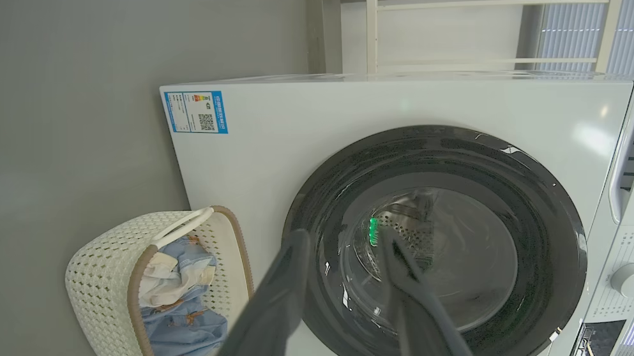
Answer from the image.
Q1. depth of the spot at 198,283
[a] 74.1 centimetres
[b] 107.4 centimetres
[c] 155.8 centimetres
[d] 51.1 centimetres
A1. d

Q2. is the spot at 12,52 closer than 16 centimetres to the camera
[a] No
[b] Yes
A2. a

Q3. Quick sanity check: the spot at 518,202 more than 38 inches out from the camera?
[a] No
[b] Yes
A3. a

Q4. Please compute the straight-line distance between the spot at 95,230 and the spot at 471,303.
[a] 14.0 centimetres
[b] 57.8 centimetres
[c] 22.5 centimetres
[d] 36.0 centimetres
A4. b

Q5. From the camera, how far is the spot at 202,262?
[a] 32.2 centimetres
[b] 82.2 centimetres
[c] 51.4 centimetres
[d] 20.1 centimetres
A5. c

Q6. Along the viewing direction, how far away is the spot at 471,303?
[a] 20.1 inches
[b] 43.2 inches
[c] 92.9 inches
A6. a

